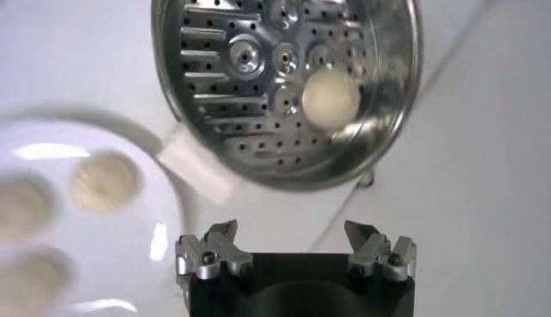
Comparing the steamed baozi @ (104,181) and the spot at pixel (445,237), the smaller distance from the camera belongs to the steamed baozi @ (104,181).
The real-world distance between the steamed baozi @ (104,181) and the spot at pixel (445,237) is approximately 64.3 centimeters.
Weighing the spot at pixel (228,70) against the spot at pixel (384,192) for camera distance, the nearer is the spot at pixel (228,70).
